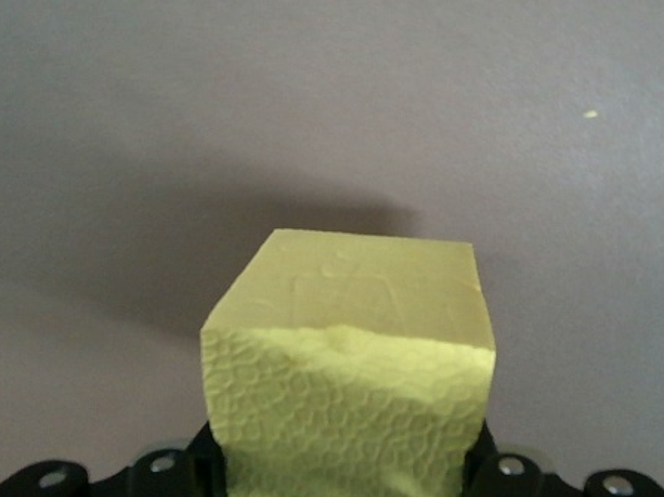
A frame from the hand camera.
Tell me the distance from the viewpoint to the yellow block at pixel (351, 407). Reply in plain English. The yellow block at pixel (351, 407) appears at a camera distance of 122 millimeters.
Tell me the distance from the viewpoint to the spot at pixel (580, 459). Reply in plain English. The spot at pixel (580, 459) appears at a camera distance of 230 millimeters.
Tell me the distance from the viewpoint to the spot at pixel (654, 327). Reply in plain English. The spot at pixel (654, 327) appears at a camera distance of 209 millimeters.
